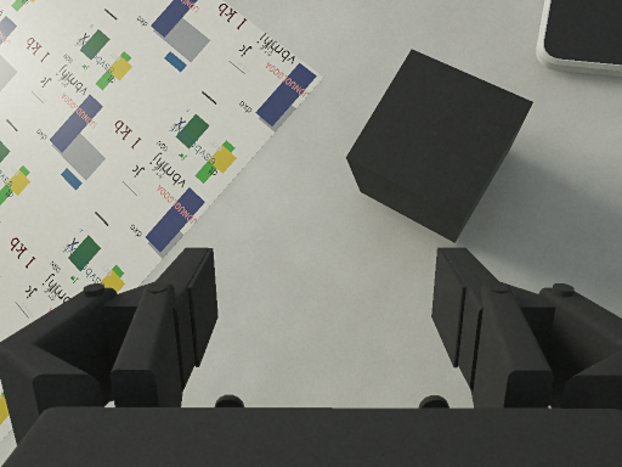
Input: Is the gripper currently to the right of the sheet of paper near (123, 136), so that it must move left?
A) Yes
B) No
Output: A) Yes
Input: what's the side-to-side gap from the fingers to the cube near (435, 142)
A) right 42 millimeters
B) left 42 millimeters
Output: A) right 42 millimeters
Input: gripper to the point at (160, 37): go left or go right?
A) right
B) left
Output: B) left
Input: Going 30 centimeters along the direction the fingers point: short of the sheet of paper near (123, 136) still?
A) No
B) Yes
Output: A) No
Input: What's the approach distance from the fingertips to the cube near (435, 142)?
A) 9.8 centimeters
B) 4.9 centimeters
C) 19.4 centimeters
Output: B) 4.9 centimeters
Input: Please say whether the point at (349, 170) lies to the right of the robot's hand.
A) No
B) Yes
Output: B) Yes
